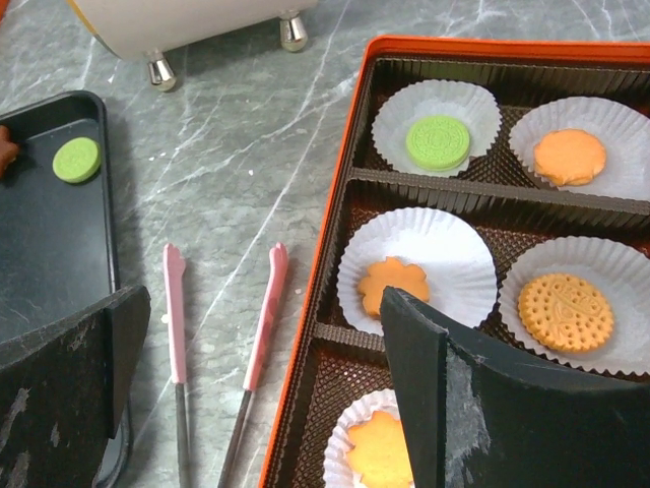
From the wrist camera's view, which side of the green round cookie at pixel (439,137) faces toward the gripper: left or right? left
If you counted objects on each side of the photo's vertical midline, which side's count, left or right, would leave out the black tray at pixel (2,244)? right
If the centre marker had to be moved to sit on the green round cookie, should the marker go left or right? right
